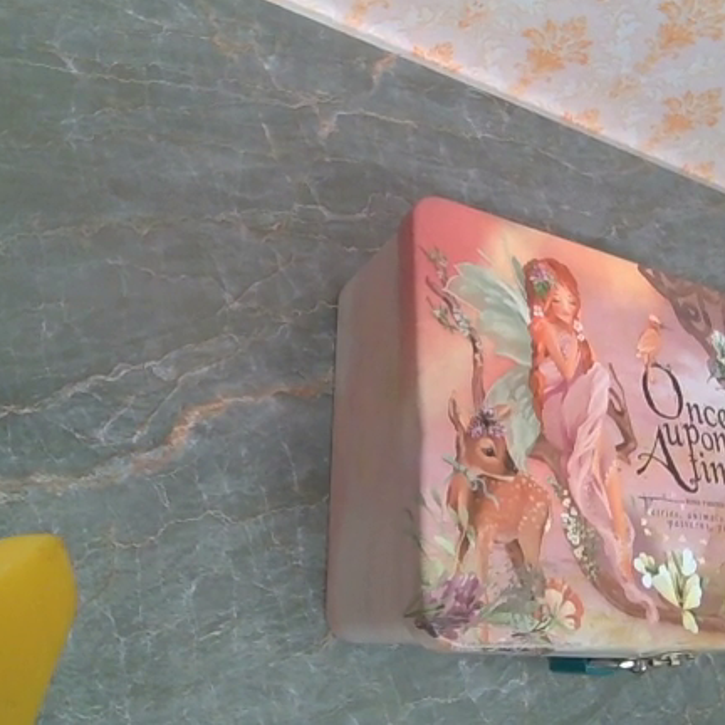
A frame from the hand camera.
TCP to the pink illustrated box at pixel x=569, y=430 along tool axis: 156 mm
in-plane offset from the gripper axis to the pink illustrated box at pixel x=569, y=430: right 70 mm; down 85 mm
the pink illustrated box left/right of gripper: right
